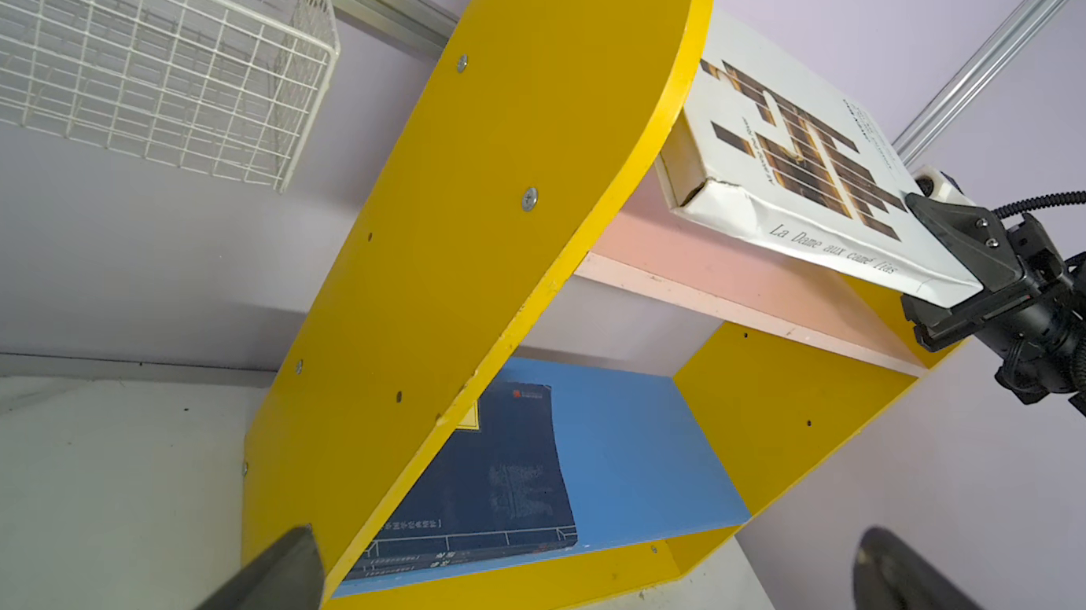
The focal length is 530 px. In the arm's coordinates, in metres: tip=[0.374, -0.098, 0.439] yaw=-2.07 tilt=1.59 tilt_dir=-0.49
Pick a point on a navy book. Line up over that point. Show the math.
Navy book: at (484, 505)
Where the gripper would land: below the picture
Error right in the picture: about 0.076 m
Error up in the picture: about 0.225 m
Picture right, in the arm's axes = (cos(yaw), sin(yaw)) = (cos(-2.07), sin(-2.07)) = (-0.479, -0.878)
Picture up, in the arm's axes = (-sin(yaw), cos(yaw)) = (0.878, -0.479)
Move = error right * picture right + error up * picture up = 0.076 * (-0.479, -0.878) + 0.225 * (0.878, -0.479) = (0.161, -0.175) m
Goal = tip + move = (0.374, -0.098) + (0.161, -0.175) = (0.535, -0.273) m
Length of the move = sqrt(0.161^2 + (-0.175)^2) = 0.238 m
Lined up to begin with (within 0.02 m)? 0.238 >= 0.02, so no
